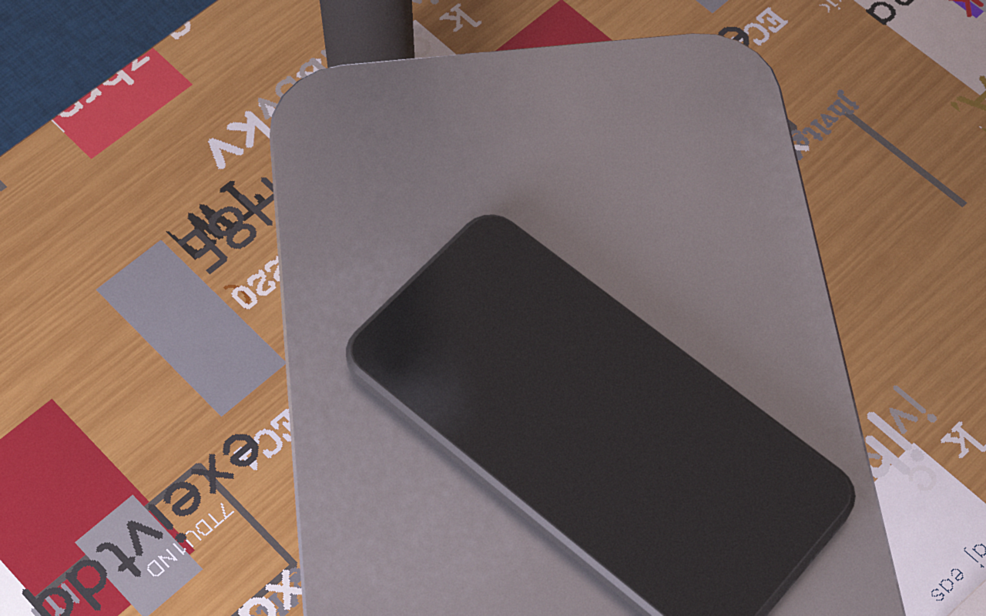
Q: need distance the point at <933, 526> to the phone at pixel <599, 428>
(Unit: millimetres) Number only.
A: 315
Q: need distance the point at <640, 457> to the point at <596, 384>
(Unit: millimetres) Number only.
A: 26
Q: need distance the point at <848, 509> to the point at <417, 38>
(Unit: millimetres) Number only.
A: 462
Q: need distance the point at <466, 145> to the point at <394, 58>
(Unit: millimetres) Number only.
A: 218
